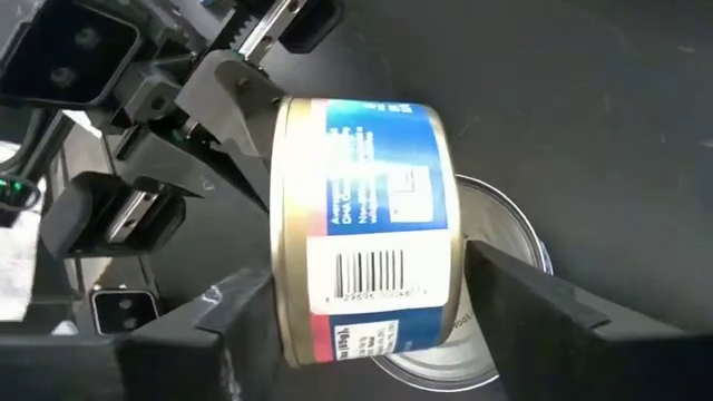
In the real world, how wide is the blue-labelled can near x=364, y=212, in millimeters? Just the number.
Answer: 45
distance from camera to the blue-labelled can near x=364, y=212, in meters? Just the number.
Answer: 0.084
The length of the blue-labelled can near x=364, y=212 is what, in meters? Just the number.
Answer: 0.068
